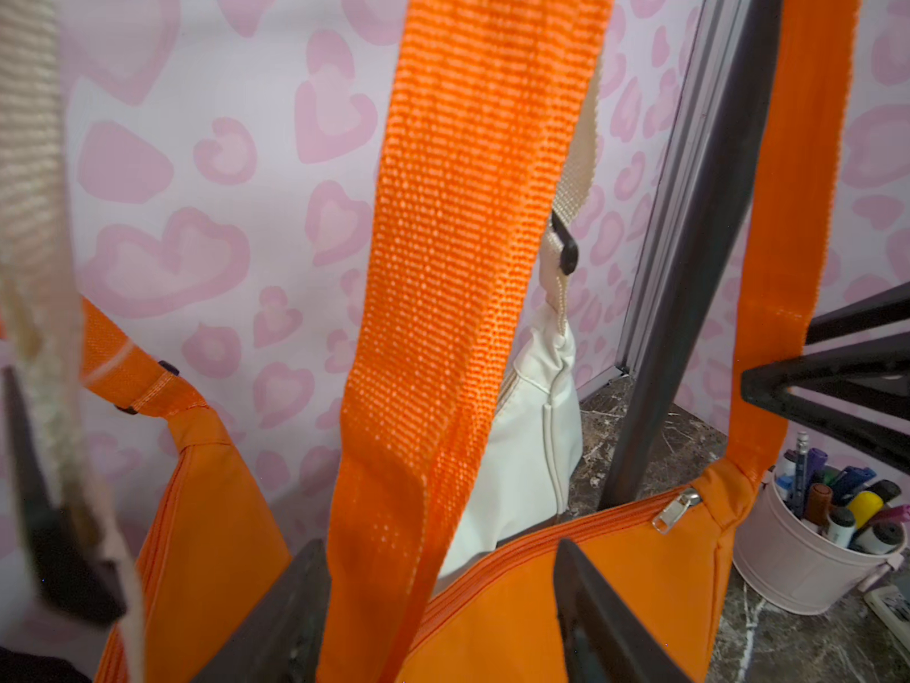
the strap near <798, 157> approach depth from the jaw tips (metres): 0.07
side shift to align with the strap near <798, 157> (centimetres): right 11
